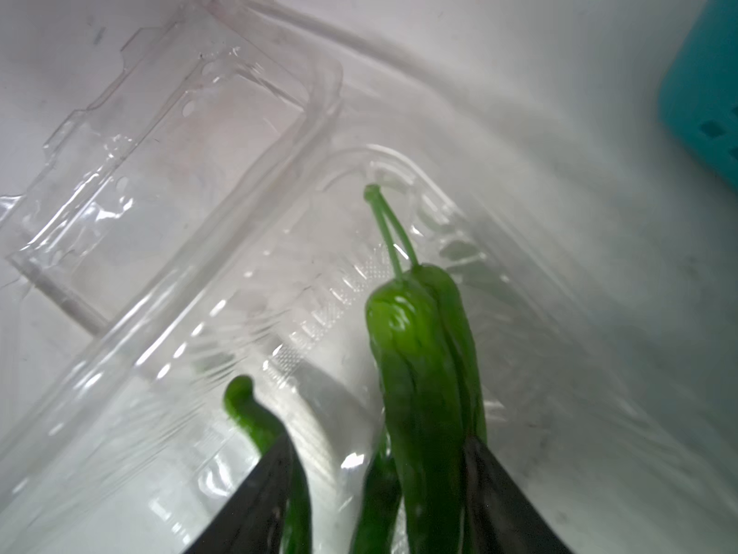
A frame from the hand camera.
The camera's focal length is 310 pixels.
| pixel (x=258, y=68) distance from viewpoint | 5.4 inches |
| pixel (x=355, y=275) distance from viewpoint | 4.9 inches |
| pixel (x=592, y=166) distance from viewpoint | 4.4 inches |
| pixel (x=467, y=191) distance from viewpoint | 4.7 inches |
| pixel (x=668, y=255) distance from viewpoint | 4.2 inches |
